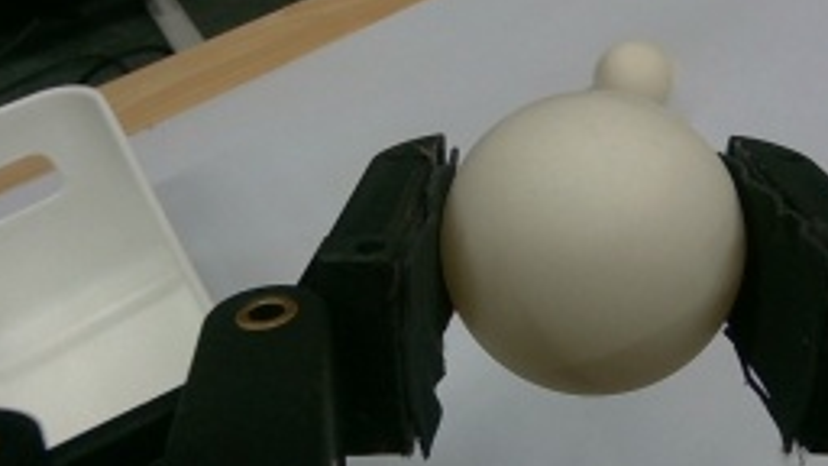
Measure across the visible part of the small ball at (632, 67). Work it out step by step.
Physical span ~ 3.5 cm
Edges: (601, 60), (670, 76)
Span in pixels = sqrt((670 - 601)**2 + (76 - 60)**2) = 71 px
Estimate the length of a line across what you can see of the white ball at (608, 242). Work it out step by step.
Physical span ~ 3.8 cm
Edges: (441, 242), (742, 242)
Span in pixels = 742 - 441 = 301 px
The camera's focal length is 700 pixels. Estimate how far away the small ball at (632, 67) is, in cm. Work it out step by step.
Distance from the camera = focal length * physical span / span in pixels = 700 * 3.5 / 71 = 34.5 cm
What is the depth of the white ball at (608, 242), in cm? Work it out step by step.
Distance from the camera = focal length * physical span / span in pixels = 700 * 3.8 / 301 = 8.8 cm
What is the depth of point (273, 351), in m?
0.064
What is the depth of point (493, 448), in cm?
24.8
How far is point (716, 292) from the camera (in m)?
0.086
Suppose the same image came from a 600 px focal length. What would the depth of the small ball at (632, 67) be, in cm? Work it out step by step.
Distance from the camera = focal length * physical span / span in pixels = 600 * 3.5 / 71 = 29.6 cm
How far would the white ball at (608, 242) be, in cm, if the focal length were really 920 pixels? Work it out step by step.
Distance from the camera = focal length * physical span / span in pixels = 920 * 3.8 / 301 = 11.6 cm
